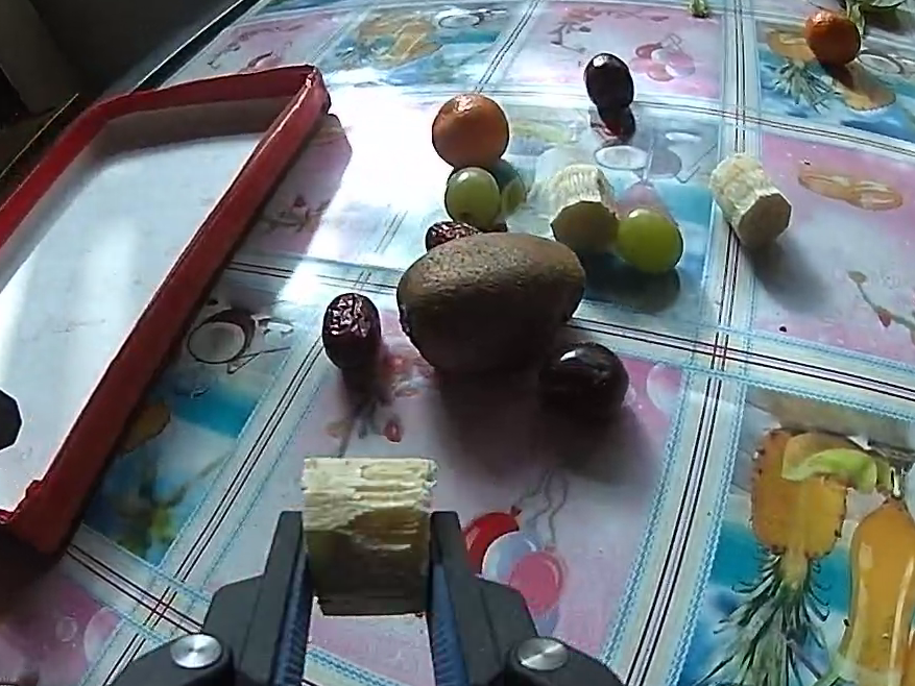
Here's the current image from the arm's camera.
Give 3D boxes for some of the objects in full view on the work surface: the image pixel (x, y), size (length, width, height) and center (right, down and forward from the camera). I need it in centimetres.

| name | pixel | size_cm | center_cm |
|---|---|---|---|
| dark purple grape | [585, 380] | [2.5, 2.0, 2.1] | [4.0, 1.5, 19.8] |
| green grape | [650, 241] | [2.2, 1.7, 2.0] | [7.3, -3.6, 23.2] |
| dark purple grape | [351, 327] | [2.6, 1.9, 1.9] | [-3.6, -0.2, 23.0] |

